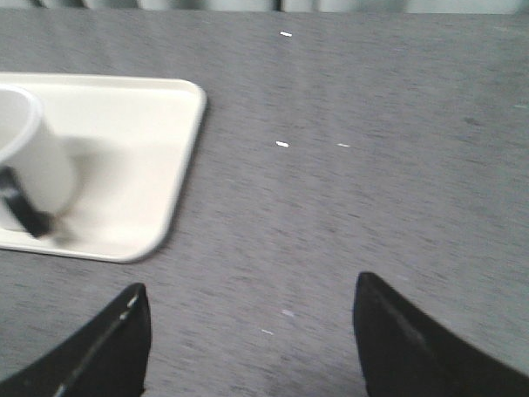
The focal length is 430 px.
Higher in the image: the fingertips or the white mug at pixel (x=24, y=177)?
In the image, the white mug at pixel (x=24, y=177) appears higher than the fingertips.
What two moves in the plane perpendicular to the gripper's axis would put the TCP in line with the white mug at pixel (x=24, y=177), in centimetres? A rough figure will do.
It's 18 cm to the left and 4 cm down in the gripper's frame.
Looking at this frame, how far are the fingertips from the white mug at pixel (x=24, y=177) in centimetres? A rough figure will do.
It measures 28 cm.
